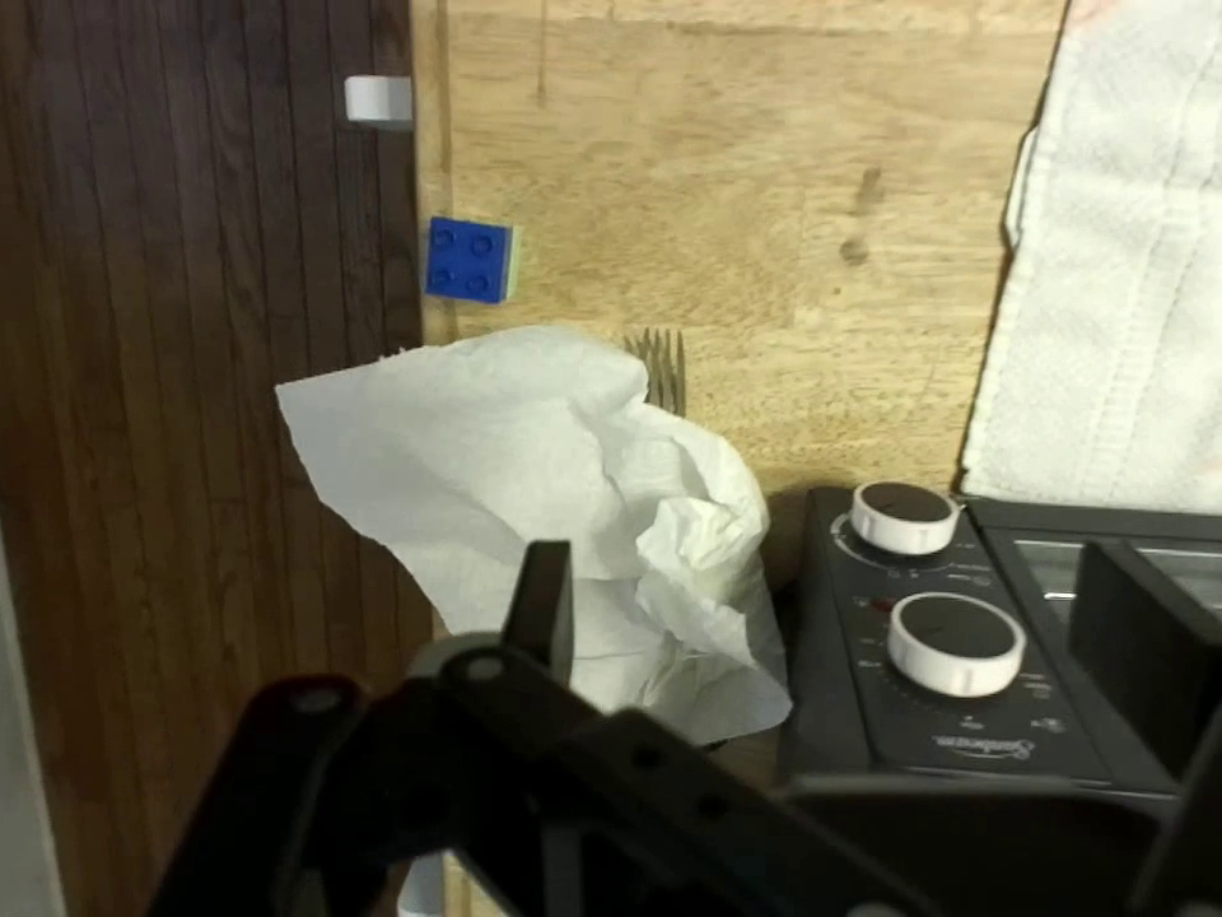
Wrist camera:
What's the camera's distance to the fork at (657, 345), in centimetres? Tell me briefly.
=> From the lens, the fork at (657, 345) is about 44.4 centimetres away.
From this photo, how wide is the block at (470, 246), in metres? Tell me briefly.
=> A gripper closing on the block at (470, 246) needs an opening of about 0.035 metres.
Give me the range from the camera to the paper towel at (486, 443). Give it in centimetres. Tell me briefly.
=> Measured from the camera, the paper towel at (486, 443) is 41.2 centimetres away.
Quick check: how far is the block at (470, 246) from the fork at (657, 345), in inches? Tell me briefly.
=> The real-world distance between the block at (470, 246) and the fork at (657, 345) is approximately 3.9 inches.
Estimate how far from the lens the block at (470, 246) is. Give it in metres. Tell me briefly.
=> The block at (470, 246) is at a depth of 0.396 metres.
